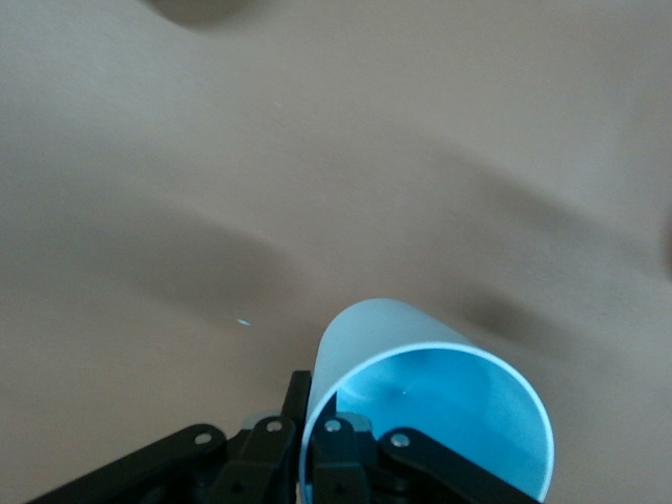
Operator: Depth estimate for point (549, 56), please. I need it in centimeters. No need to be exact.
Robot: I'd say 36cm.
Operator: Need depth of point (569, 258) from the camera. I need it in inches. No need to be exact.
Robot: 15in.
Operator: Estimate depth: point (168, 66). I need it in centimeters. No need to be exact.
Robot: Estimated at 33cm.
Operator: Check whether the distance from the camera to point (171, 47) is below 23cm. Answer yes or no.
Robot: No
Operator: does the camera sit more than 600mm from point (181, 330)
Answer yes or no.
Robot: No
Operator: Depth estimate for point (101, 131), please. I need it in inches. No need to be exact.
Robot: 13in.
